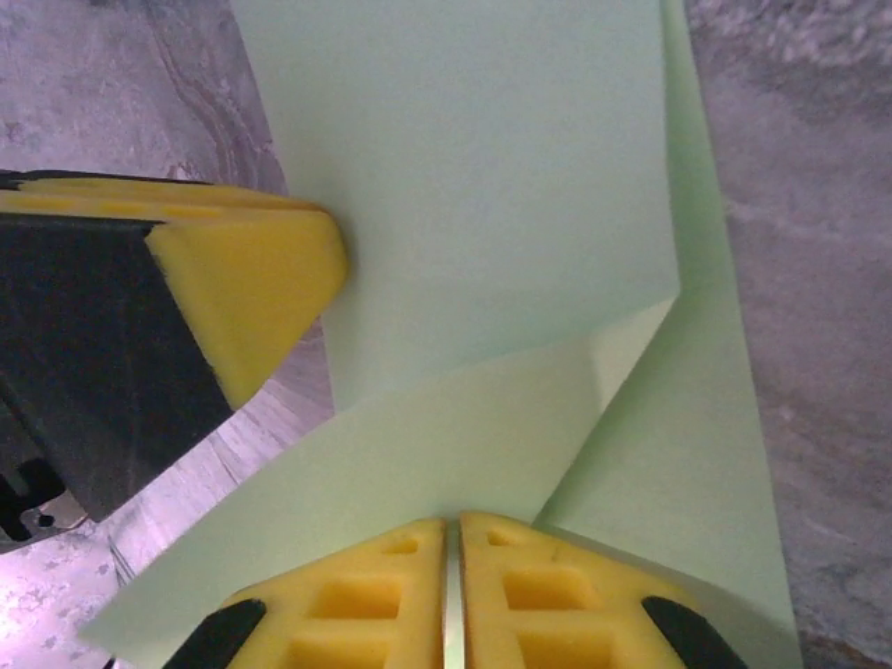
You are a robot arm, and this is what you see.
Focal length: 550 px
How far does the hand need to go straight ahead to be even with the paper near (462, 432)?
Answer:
About 0.011 m
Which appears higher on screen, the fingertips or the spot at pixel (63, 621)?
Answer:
The fingertips
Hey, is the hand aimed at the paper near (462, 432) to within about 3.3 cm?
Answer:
Yes
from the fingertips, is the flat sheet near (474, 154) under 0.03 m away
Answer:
No
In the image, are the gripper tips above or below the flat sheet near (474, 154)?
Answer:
Below
